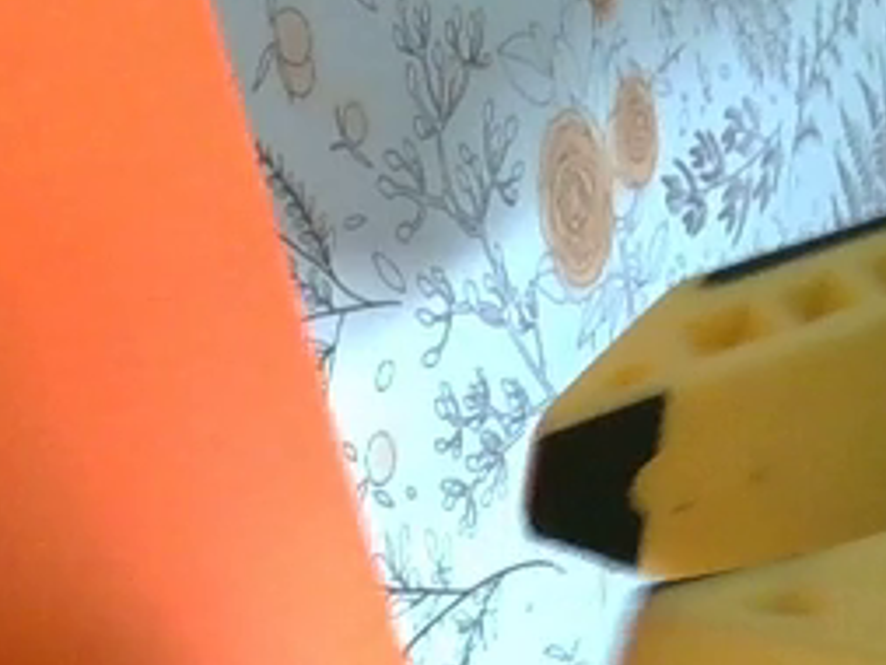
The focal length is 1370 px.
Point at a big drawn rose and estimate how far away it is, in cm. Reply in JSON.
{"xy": [576, 162], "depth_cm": 29.6}
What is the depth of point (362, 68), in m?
0.225
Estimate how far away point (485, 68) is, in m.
0.260
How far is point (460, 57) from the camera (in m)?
0.252
